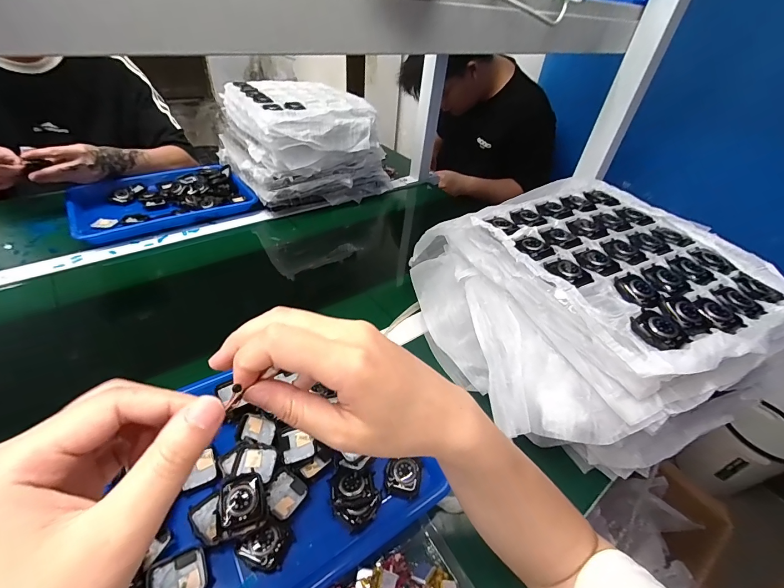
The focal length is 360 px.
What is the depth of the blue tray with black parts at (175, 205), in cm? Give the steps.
Endpoints: (67, 220), (249, 187)
Real size ~ 38.7 cm
Apparent size = sqrt((249 - 67)**2 + (220 - 187)**2) = 185 px
Depth = focal length * real size / apparent size = 360 * 38.7 / 185 = 75.3 cm
